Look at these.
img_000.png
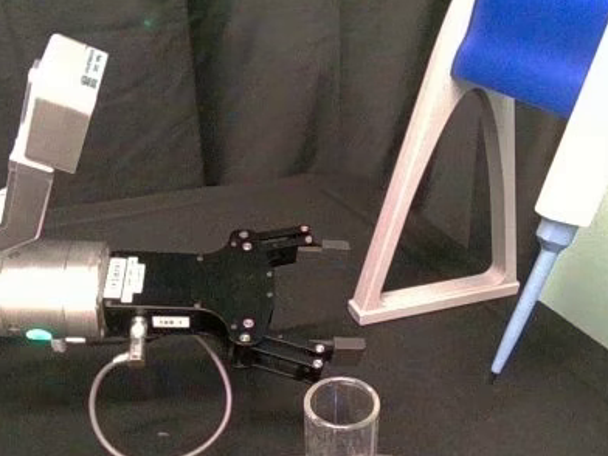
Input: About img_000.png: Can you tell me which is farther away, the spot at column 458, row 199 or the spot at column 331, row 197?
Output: The spot at column 458, row 199.
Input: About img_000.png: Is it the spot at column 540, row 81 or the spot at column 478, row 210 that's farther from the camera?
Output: The spot at column 478, row 210.
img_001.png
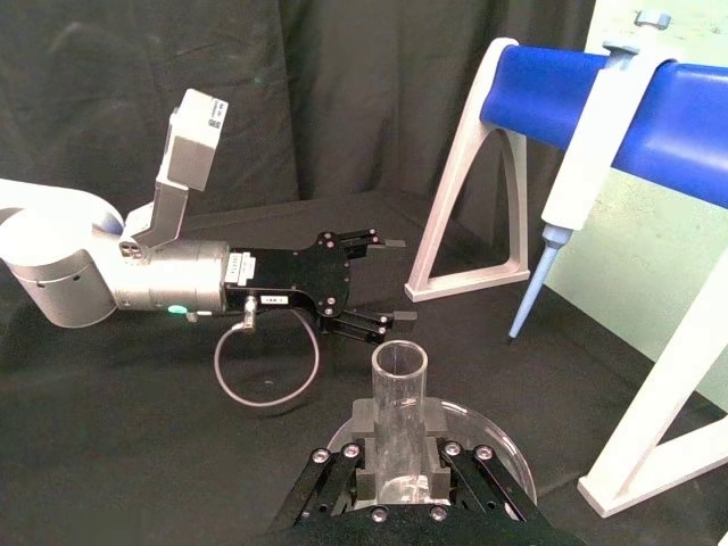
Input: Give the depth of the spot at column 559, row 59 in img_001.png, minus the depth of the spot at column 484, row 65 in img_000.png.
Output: -6.8 cm.
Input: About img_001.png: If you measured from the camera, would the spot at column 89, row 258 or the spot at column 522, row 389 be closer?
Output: The spot at column 89, row 258.
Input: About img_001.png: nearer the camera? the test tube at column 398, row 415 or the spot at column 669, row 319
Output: The test tube at column 398, row 415.
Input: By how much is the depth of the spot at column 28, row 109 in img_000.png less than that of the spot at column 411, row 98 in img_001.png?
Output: 51.1 cm.
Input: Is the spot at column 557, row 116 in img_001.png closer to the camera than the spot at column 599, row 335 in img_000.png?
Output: Yes.
